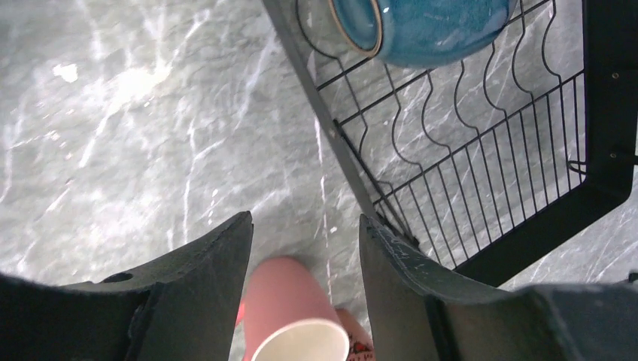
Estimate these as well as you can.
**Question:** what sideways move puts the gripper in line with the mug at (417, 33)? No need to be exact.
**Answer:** 0.06 m to the right

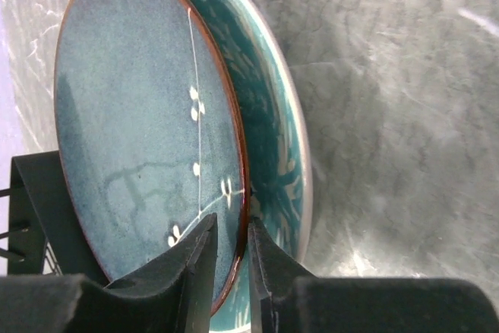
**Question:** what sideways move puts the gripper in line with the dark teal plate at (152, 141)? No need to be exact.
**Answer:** 0.05 m to the left

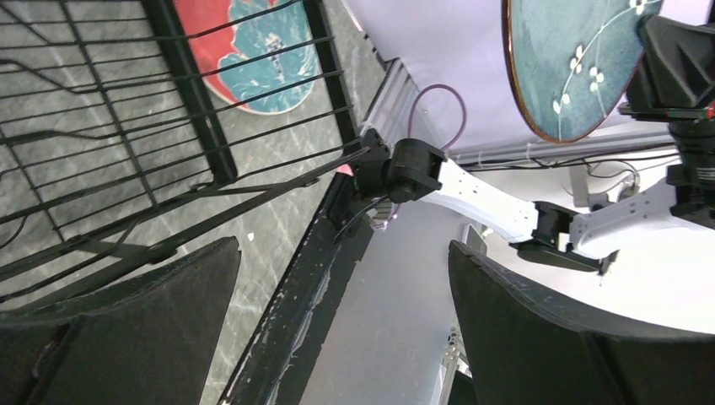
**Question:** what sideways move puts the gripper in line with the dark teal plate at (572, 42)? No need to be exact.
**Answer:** 0.15 m to the right

